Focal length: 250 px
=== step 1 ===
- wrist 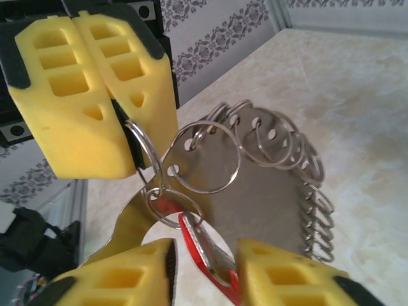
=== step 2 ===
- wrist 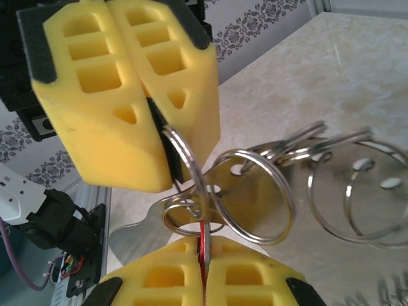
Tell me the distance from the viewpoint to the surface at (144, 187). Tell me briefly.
Around 67 mm.
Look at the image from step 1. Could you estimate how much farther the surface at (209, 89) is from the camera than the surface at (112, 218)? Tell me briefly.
The surface at (209, 89) is farther by 174 mm.
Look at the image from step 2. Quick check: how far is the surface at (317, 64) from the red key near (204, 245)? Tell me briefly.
Around 539 mm.
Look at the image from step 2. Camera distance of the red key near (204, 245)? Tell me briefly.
About 77 mm from the camera.
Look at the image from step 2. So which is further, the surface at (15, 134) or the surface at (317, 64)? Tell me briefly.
It would be the surface at (15, 134).
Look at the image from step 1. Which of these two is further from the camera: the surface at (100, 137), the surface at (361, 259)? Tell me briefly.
The surface at (361, 259) sits farther back.
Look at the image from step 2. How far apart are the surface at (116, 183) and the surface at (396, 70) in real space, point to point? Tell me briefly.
roughly 481 mm
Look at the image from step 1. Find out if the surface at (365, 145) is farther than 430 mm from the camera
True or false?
false
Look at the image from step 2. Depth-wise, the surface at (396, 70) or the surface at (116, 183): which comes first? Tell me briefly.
The surface at (116, 183).
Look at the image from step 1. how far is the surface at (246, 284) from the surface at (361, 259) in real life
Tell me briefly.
I'd say 238 mm.
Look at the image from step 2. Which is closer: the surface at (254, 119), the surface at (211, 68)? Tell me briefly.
Going with the surface at (211, 68).
